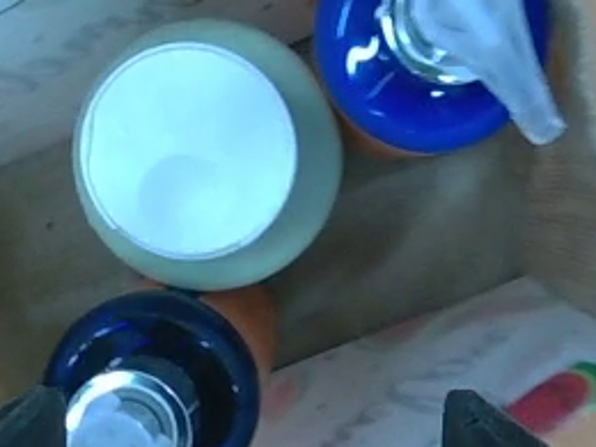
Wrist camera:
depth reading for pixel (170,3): 260 mm.
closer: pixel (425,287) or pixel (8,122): Pixel (8,122).
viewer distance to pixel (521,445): 114 mm.
